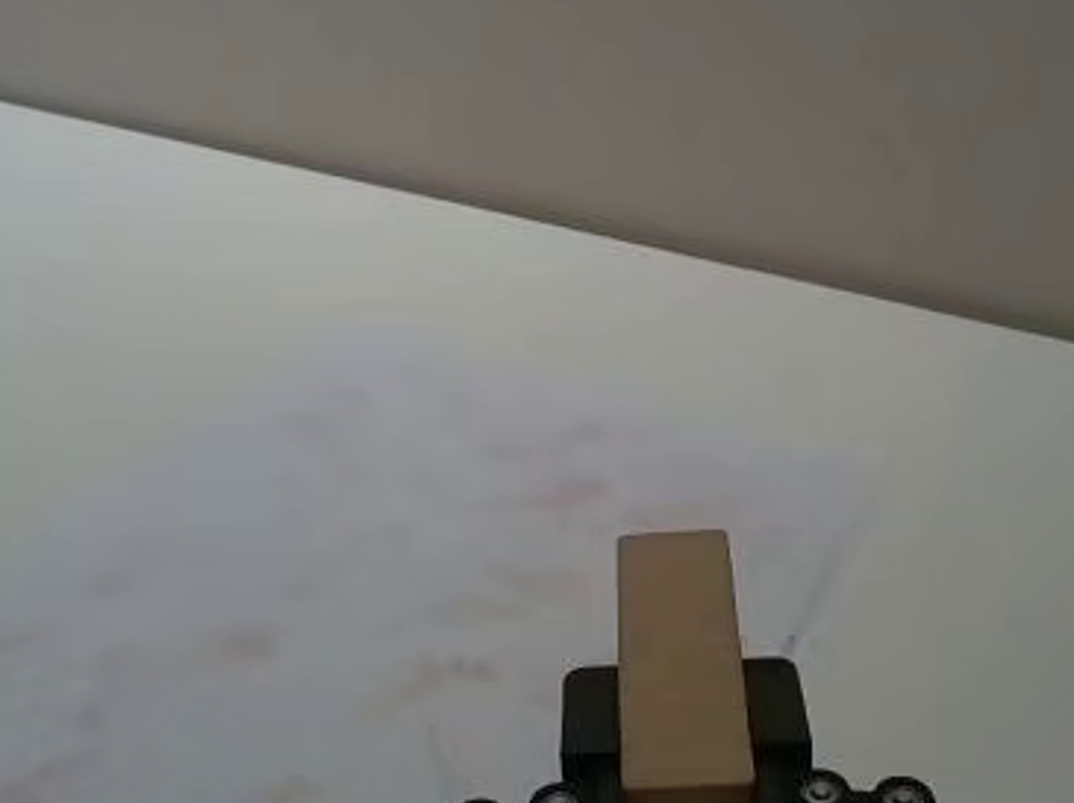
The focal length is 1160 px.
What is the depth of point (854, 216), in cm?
44.6
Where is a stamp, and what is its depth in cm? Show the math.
Position in the image: (684, 680)
Edge pixels: (618, 718), (748, 709)
Size in the image = sqrt((748 - 618)^2 + (718 - 709)^2) = 130 px
True size: about 1.8 cm
Distance from the camera = focal length * true size / size in the image = 1160 * 1.8 / 130 = 16.1 cm
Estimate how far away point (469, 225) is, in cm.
49.1
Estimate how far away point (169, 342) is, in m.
0.410
